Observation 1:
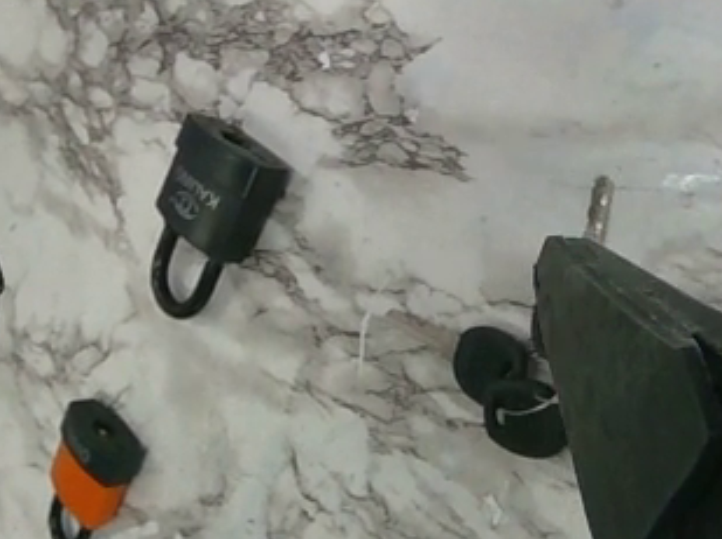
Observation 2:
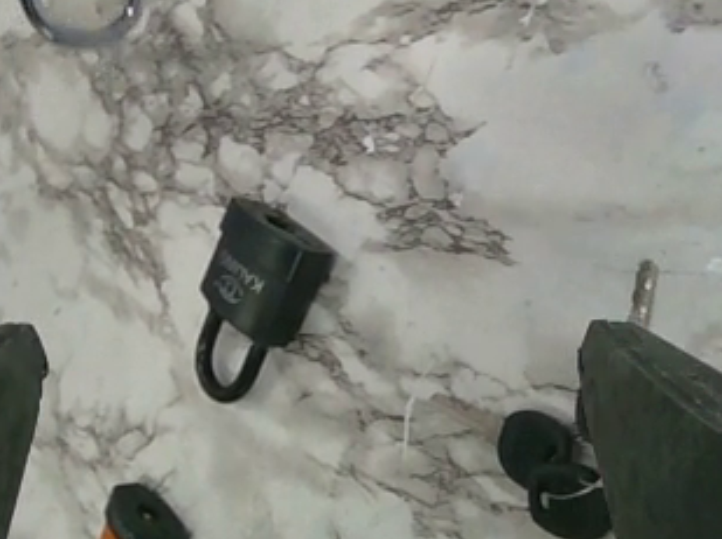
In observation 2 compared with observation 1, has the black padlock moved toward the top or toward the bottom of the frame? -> toward the bottom
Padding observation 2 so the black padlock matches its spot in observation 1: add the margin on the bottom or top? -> bottom
